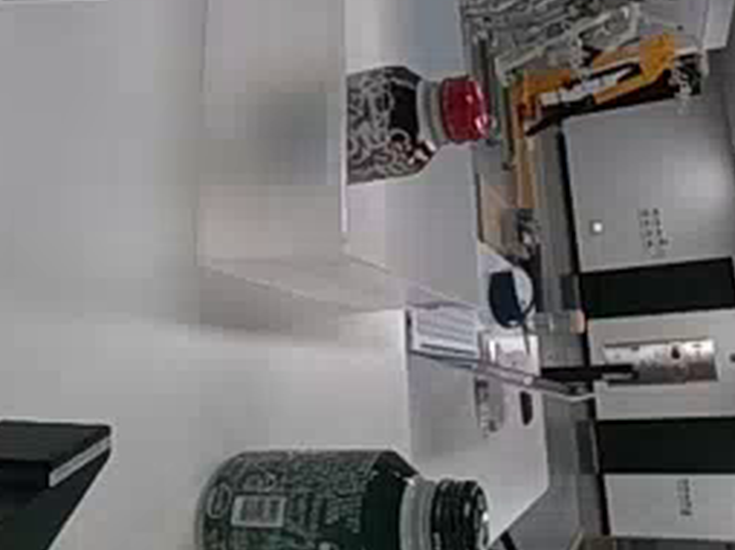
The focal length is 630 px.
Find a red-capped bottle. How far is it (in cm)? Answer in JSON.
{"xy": [415, 114], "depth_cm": 34.7}
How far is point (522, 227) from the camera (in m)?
4.56
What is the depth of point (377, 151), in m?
0.35
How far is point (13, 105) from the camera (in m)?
0.24
